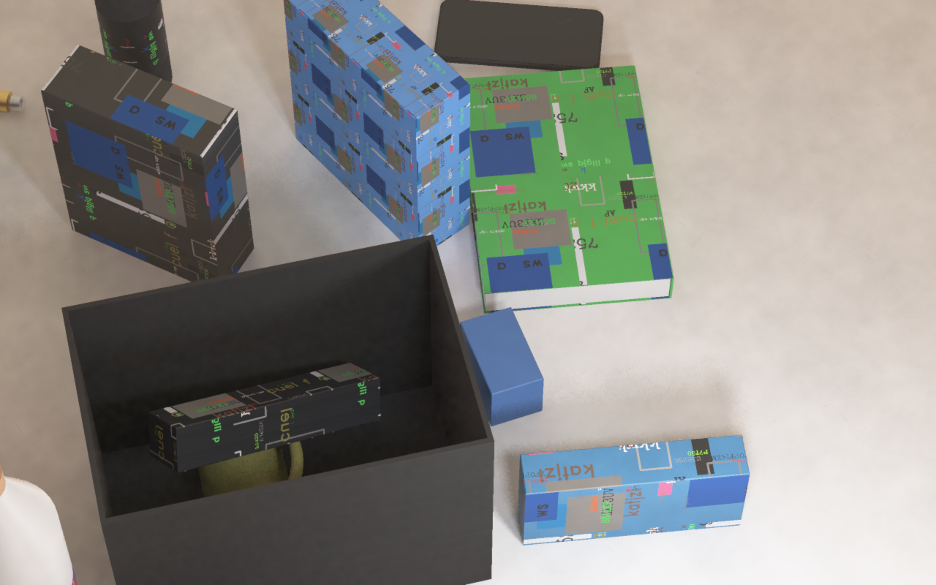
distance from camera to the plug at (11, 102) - 7.4 ft
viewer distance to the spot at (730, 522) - 6.6 ft
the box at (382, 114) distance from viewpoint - 6.8 ft
